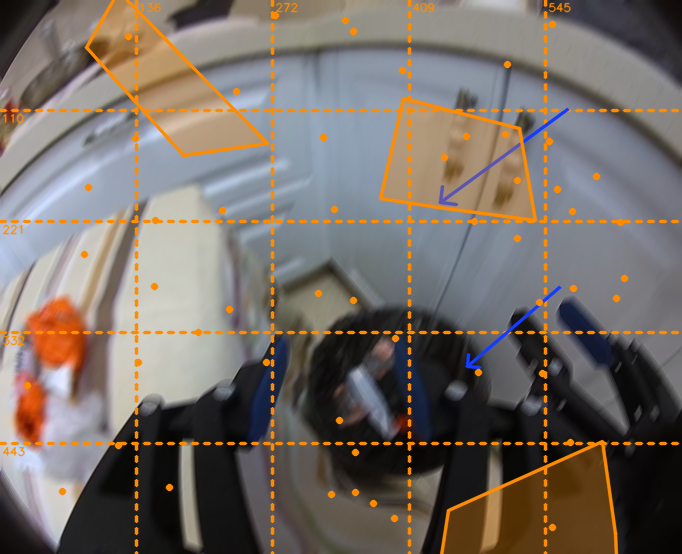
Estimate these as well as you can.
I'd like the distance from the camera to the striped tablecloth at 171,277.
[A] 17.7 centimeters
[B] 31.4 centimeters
A
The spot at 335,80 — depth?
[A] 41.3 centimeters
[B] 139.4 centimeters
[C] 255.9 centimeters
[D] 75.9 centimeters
A
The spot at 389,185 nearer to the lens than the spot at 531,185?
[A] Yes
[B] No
B
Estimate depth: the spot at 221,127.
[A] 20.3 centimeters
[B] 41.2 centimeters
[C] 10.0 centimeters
B
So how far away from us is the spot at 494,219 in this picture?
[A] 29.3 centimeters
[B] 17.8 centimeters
A
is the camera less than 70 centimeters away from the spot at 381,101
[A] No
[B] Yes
B
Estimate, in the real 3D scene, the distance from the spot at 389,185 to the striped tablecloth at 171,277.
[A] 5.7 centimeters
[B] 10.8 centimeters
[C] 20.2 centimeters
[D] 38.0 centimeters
D
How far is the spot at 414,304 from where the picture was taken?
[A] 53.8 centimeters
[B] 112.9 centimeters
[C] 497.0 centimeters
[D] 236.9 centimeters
A
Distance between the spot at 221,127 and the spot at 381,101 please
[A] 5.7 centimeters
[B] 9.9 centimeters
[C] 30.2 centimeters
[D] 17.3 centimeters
C
